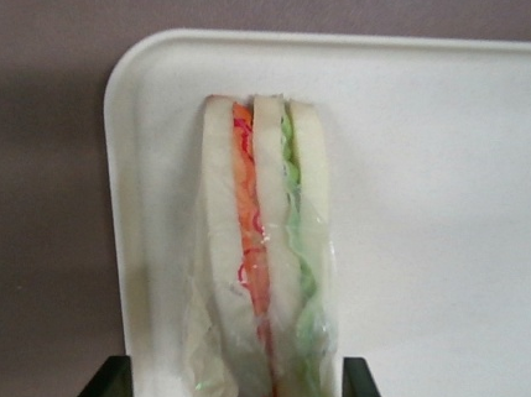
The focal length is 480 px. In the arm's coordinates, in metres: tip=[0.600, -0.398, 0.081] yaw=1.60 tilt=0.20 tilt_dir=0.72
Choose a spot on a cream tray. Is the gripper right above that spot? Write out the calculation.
Cream tray: at (470, 226)
Spot straight below the gripper: (240, 372)
Error right in the picture ≈ 0.127 m
Error up in the picture ≈ 0.016 m
Picture right, in the arm's axes = (cos(yaw), sin(yaw)) = (cos(1.60), sin(1.60)) = (-0.029, 1.000)
Picture up, in the arm's axes = (-sin(yaw), cos(yaw)) = (-1.000, -0.029)
Move = error right × picture right + error up × picture up = 0.127 × (-0.029, 1.000) + 0.016 × (-1.000, -0.029) = (-0.020, 0.127) m
New position = tip + move = (0.600, -0.398) + (-0.020, 0.127) = (0.580, -0.271) m
Length of the move = √((-0.020)² + 0.127²) = 0.129 m
Lined up (within 0.02 m)? 0.129 ≥ 0.02, so no
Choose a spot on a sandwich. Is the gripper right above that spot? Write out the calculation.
Sandwich: at (266, 288)
Spot straight below the gripper: (240, 372)
Error right in the picture ≈ 0.010 m
Error up in the picture ≈ 0.029 m
Picture right, in the arm's axes = (cos(yaw), sin(yaw)) = (cos(1.60), sin(1.60)) = (-0.029, 1.000)
Picture up, in the arm's axes = (-sin(yaw), cos(yaw)) = (-1.000, -0.029)
Move = error right × picture right + error up × picture up = 0.010 × (-0.029, 1.000) + 0.029 × (-1.000, -0.029) = (-0.029, 0.009) m
New position = tip + move = (0.600, -0.398) + (-0.029, 0.009) = (0.571, -0.389) m
Length of the move = √((-0.029)² + 0.009²) = 0.030 m
Lined up (within 0.02 m)? 0.030 ≥ 0.02, so no
